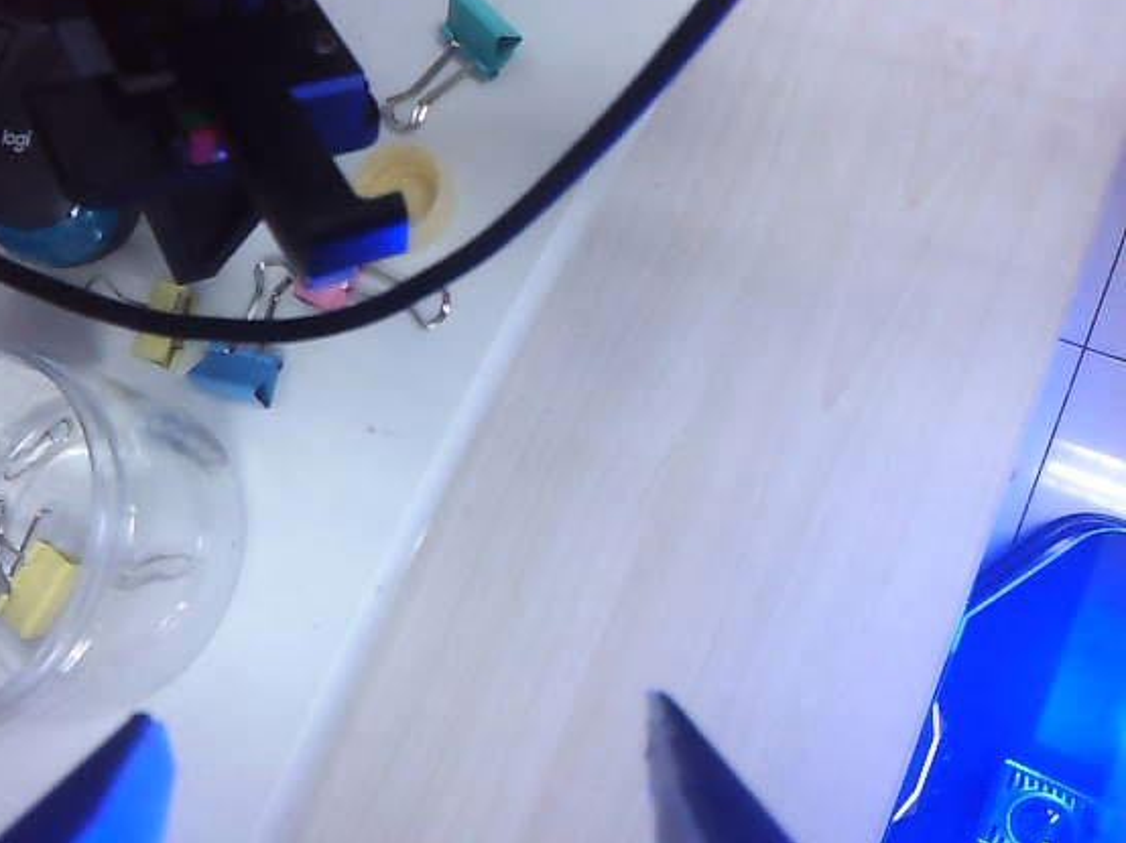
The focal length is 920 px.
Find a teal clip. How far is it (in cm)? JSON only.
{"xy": [482, 37], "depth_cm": 29.5}
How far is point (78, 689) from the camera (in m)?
0.28
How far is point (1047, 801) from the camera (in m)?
0.83
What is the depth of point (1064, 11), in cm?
32.0
